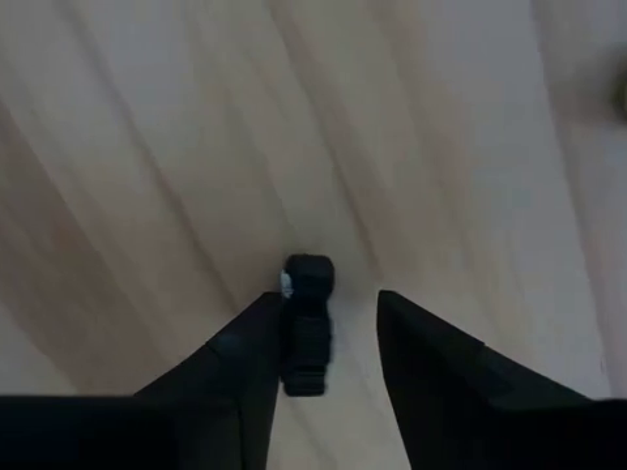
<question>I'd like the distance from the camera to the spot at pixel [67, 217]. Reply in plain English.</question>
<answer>It's about 4 inches away.</answer>
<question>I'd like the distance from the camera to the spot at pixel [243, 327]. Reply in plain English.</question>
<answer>It's about 3 inches away.</answer>
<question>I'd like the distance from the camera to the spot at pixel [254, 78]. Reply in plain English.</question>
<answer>It's about 4 inches away.</answer>
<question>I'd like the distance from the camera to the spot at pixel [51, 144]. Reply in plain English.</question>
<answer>It's about 4 inches away.</answer>
